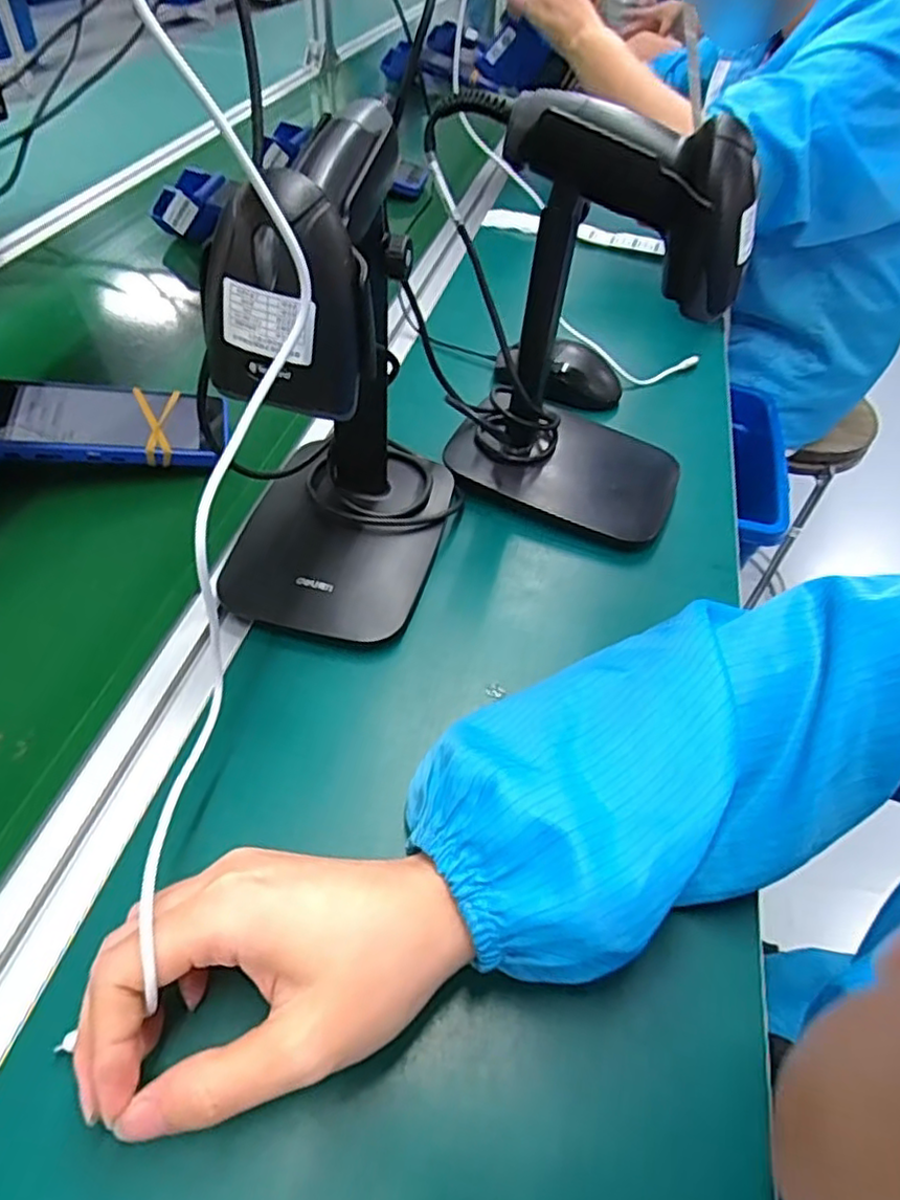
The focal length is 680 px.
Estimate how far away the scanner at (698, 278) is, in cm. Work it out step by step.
Endpoints: (582, 94), (585, 535)
Physical size ~ 28.7 cm
Size in pixels = sqrt((585 - 582)**2 + (535 - 94)**2) = 441 px
Distance = focal length * physical size / size in pixels = 680 * 28.7 / 441 = 44.3 cm
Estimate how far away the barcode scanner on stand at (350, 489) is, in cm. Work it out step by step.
Endpoints: (326, 117), (357, 647)
Physical size ~ 28.9 cm
Size in pixels = sqrt((357 - 326)**2 + (647 - 117)**2) = 531 px
Distance = focal length * physical size / size in pixels = 680 * 28.9 / 531 = 37.0 cm
